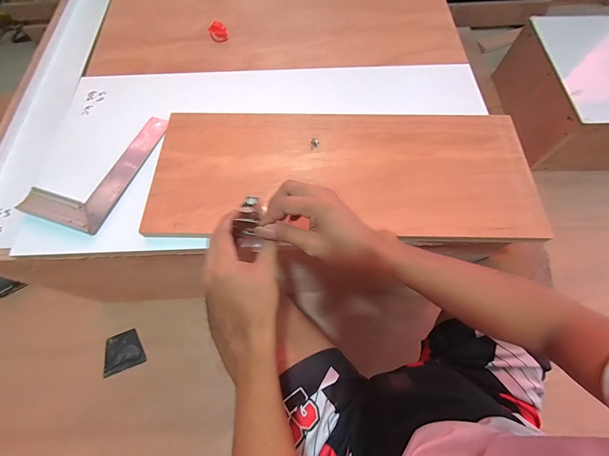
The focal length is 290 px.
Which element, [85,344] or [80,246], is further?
[85,344]

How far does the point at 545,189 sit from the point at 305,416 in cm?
98.1

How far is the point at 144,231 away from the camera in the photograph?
1.429 ft

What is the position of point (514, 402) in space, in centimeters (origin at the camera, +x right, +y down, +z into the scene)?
(31.4, 26.2, 43.3)

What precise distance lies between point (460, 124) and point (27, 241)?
74.7cm

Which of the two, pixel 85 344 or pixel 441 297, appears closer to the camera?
pixel 441 297

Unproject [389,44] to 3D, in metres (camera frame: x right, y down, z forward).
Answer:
(0.194, -0.418, 0.657)

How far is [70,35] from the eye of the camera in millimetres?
654

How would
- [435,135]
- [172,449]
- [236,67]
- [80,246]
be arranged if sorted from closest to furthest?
[80,246] < [435,135] < [236,67] < [172,449]

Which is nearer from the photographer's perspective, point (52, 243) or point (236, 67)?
point (52, 243)

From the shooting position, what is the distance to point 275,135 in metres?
0.505

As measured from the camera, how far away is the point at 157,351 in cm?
76.7

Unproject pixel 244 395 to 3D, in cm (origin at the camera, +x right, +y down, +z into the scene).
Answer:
(-6.5, 18.3, 31.4)

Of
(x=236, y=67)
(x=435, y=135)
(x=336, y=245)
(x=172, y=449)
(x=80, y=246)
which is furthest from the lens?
(x=172, y=449)

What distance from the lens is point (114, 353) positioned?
2.471 feet

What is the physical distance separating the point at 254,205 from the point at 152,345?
638mm

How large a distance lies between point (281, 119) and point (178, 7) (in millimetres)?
475

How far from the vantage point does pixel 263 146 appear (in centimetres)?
49.4

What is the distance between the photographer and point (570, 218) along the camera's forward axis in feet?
2.959

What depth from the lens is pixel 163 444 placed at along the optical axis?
71.1 centimetres

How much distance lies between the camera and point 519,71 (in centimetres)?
98.3

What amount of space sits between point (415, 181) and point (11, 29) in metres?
2.099

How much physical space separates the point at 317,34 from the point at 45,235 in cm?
66.3
